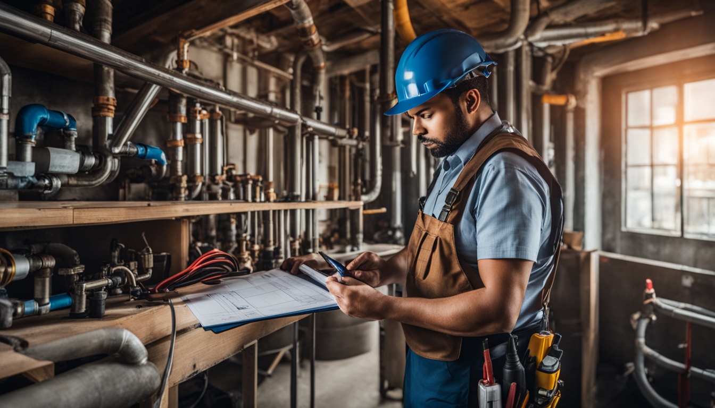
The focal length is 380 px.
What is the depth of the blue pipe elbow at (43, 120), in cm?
109.6
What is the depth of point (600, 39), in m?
2.59
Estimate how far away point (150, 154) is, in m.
1.51
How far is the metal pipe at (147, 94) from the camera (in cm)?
132.9
